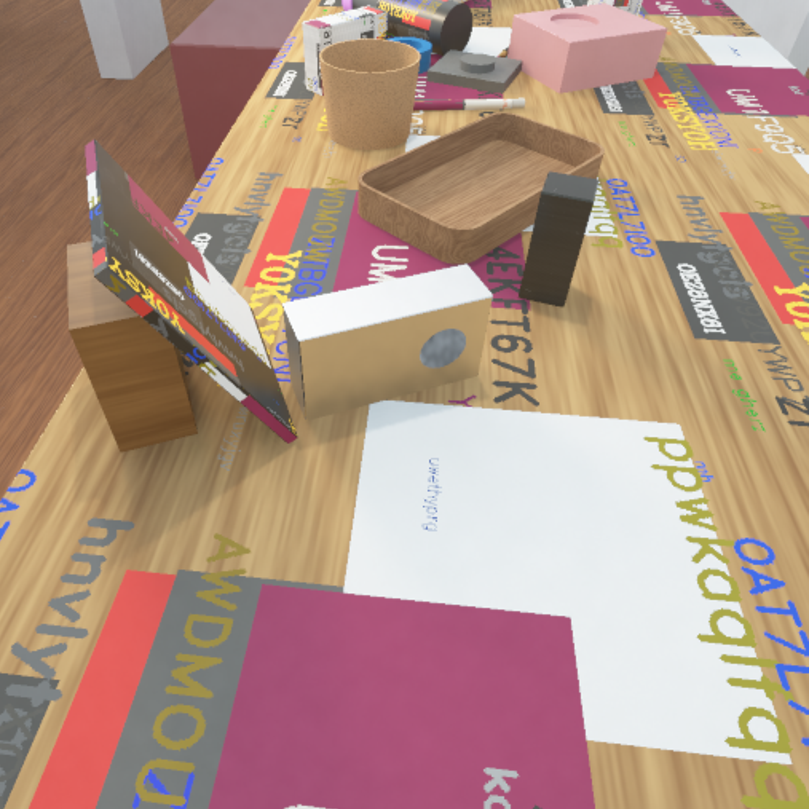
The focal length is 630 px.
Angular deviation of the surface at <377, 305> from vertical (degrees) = 90
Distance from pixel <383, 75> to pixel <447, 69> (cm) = 16.9
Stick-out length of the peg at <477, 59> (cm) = 0.8
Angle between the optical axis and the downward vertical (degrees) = 43
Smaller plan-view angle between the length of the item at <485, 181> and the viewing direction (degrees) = 40
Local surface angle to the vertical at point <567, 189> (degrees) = 88
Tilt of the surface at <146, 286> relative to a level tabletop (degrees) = 62
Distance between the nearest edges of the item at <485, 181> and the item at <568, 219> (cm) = 3.0
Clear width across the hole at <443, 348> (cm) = 2.3
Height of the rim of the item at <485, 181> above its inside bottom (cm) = 2.1
